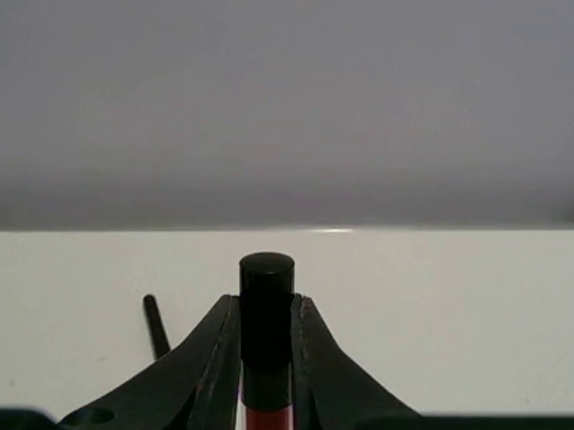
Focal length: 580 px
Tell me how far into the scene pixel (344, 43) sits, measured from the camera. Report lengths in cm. Roughly 47.1 cm.
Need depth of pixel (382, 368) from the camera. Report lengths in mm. Roughly 436 mm.
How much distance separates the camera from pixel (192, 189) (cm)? Roughly 56.2 cm.
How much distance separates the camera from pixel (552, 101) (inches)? Roughly 20.4 in.
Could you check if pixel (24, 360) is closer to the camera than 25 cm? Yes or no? No.
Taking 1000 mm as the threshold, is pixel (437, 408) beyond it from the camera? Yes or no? No.
